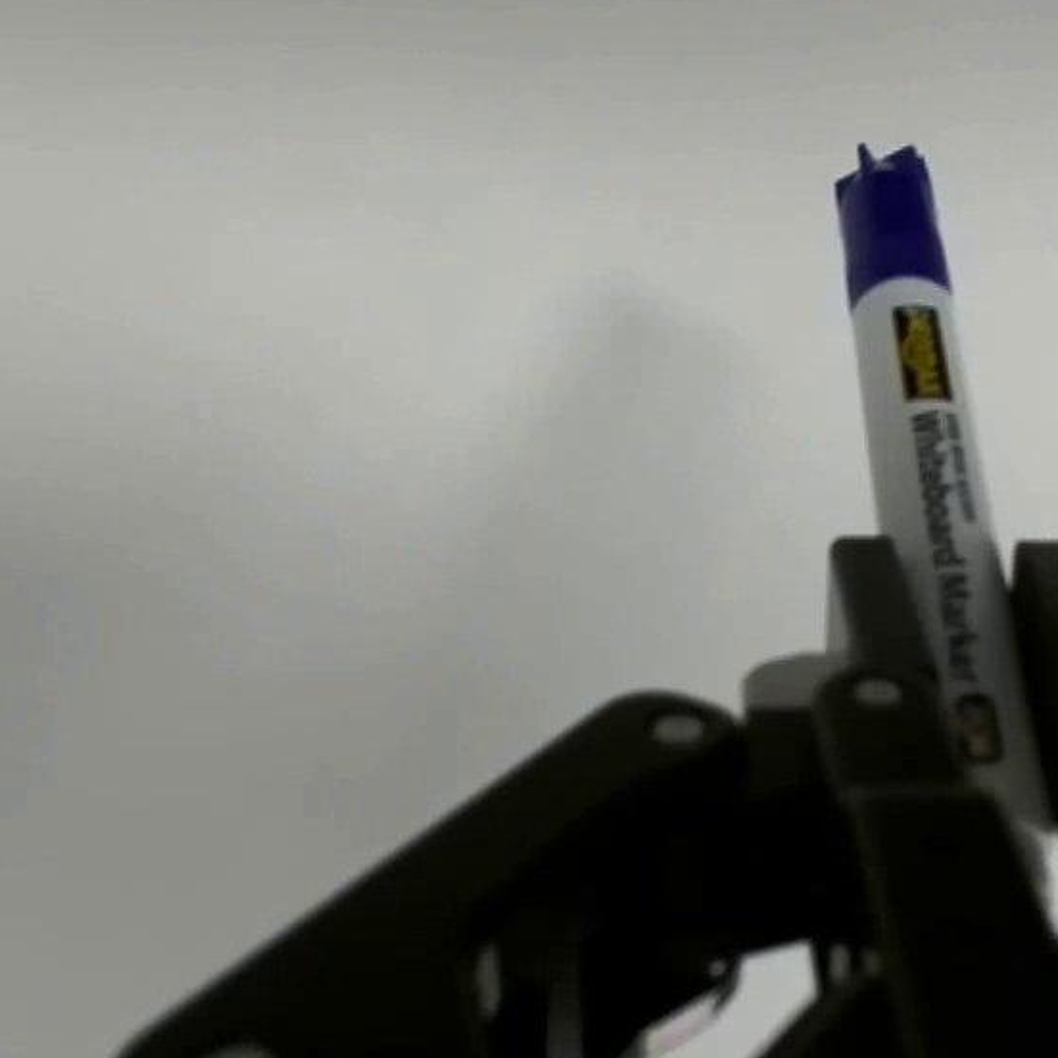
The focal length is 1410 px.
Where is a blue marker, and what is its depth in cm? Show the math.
Pixel: (911, 361)
Opposite edges: (876, 502), (981, 482)
Size in pixels = √((981 − 876)² + (502 − 482)²) = 107 px
True size ≈ 1.3 cm
Distance from the camera = focal length × true size / size in pixels = 1410 × 1.3 / 107 = 17.1 cm
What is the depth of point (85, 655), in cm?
24.8
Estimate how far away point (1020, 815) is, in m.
0.149
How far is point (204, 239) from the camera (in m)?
0.260
